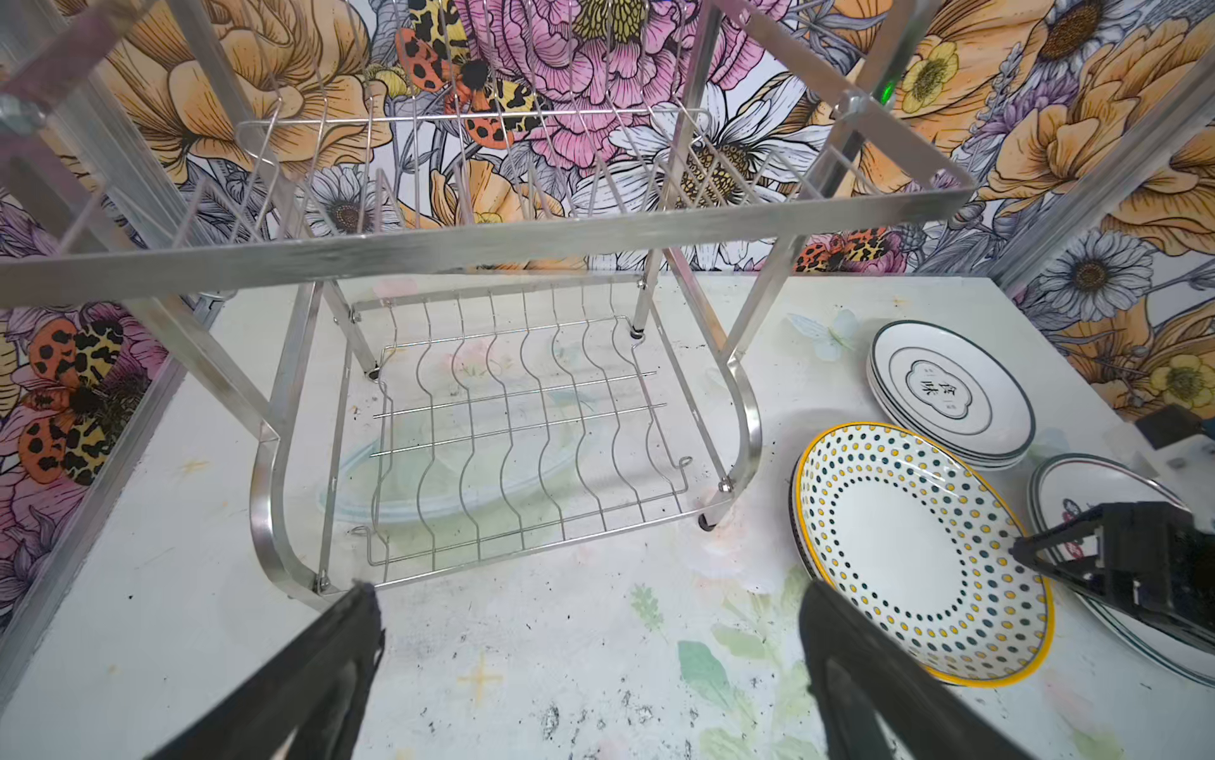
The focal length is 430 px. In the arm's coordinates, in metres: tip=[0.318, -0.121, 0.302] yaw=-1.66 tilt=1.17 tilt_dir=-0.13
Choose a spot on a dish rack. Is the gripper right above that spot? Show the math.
Dish rack: pixel (516, 455)
Where the gripper would land: (548, 711)
Error right in the picture: about -0.044 m
Error up in the picture: about 0.193 m
Picture right, in the arm's axes = (cos(yaw), sin(yaw)) = (cos(-1.66), sin(-1.66)) = (-0.089, -0.996)
Picture up, in the arm's axes = (-sin(yaw), cos(yaw)) = (0.996, -0.089)
Move = error right * picture right + error up * picture up = -0.044 * (-0.089, -0.996) + 0.193 * (0.996, -0.089) = (0.196, 0.027) m
Goal = tip + move = (0.318, -0.121) + (0.196, 0.027) = (0.514, -0.094) m
Distance to move = sqrt(0.196^2 + 0.027^2) = 0.198 m
Lined up (within 0.02 m)? 0.198 >= 0.02, so no
